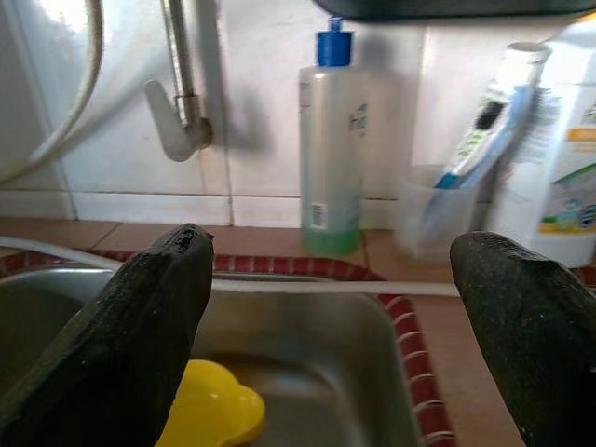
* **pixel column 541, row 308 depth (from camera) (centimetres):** 6.6
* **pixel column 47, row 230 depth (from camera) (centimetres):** 42.5
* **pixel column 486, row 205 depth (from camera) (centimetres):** 37.1
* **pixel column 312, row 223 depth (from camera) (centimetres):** 36.3
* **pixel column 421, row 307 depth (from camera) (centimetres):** 30.2
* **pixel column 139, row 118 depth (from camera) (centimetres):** 38.9
